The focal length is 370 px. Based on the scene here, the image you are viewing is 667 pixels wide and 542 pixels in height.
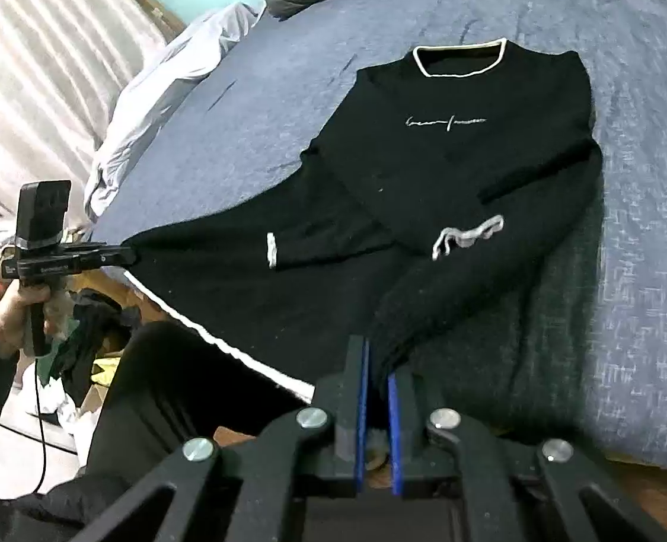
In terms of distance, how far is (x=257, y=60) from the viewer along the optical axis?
1056mm

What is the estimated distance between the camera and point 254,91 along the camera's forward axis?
90.6 cm

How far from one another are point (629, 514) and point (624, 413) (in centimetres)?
22.7

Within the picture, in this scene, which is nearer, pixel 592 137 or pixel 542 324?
pixel 542 324

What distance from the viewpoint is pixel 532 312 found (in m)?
0.27

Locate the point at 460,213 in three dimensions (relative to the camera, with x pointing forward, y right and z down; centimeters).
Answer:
(34.2, 12.5, -5.7)

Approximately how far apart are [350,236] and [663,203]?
33.3 cm

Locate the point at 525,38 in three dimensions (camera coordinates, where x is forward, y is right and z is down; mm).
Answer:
(463, 312, -394)

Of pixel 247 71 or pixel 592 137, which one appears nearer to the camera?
pixel 592 137

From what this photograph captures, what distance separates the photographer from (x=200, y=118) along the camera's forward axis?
101.5cm

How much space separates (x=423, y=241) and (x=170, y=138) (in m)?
1.04

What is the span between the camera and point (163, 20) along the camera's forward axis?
1.70 m

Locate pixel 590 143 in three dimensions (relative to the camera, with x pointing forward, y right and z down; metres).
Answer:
(0.301, 0.269, -0.135)

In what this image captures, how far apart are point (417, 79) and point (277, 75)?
0.51 meters

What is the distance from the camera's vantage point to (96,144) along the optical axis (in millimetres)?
1593

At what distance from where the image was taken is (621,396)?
0.647 ft

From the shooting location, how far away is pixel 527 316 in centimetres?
27.4

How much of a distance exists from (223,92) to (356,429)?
1204mm

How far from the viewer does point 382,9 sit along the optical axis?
2.607 feet

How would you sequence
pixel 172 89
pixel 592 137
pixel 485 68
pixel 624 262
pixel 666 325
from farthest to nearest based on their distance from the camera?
pixel 172 89 > pixel 485 68 > pixel 592 137 > pixel 624 262 > pixel 666 325

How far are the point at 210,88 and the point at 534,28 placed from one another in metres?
1.07

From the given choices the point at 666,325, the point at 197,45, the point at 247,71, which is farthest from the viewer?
the point at 197,45

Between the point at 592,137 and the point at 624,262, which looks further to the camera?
the point at 592,137
